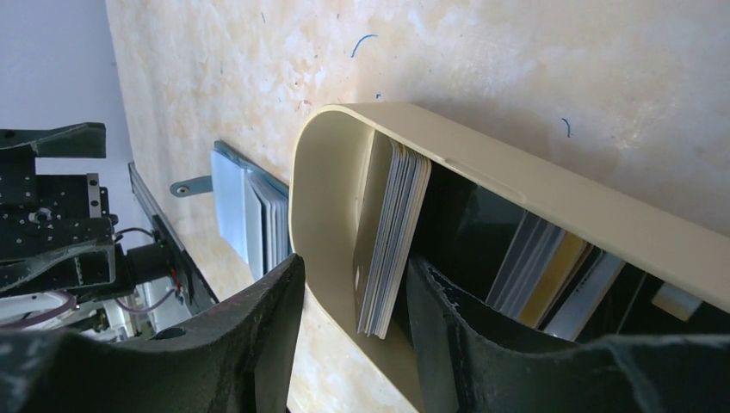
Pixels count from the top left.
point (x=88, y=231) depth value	33cm
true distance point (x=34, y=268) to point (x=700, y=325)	38cm
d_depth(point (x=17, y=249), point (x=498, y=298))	18cm
